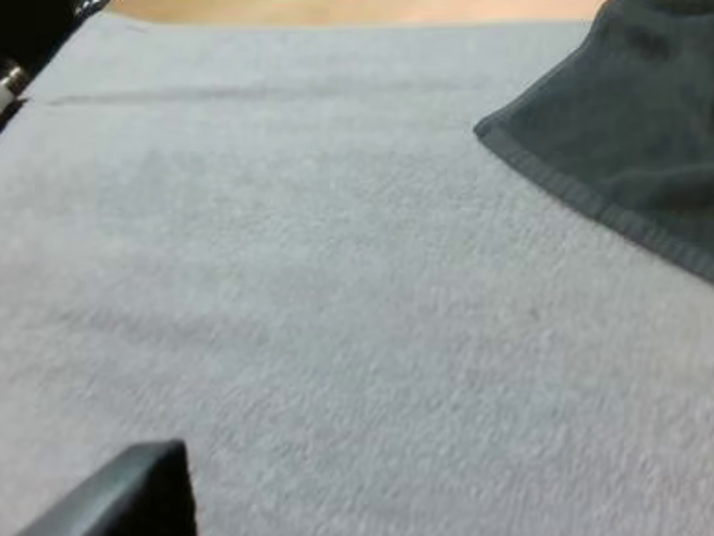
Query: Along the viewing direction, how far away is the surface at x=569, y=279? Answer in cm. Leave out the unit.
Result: 59.9
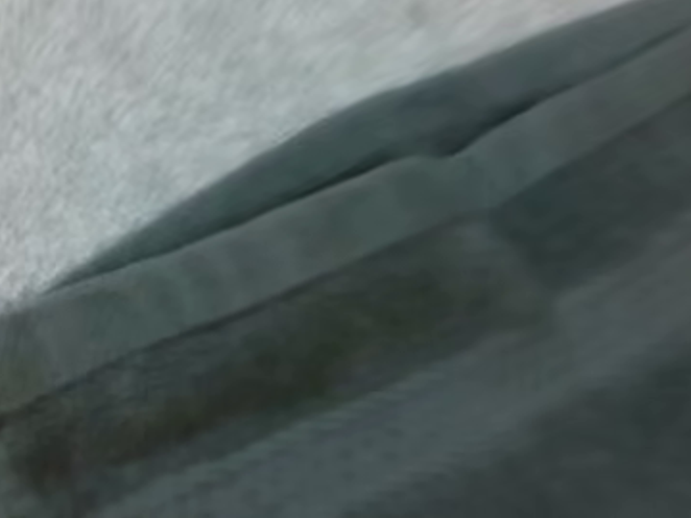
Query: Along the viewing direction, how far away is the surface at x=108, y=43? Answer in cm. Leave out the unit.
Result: 25.4
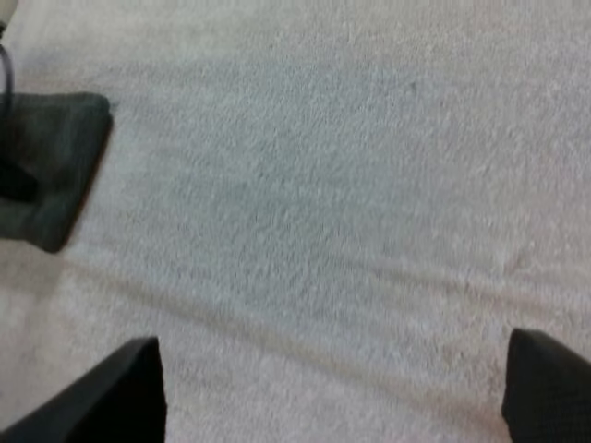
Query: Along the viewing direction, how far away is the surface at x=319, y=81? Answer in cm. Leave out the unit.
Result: 45.4
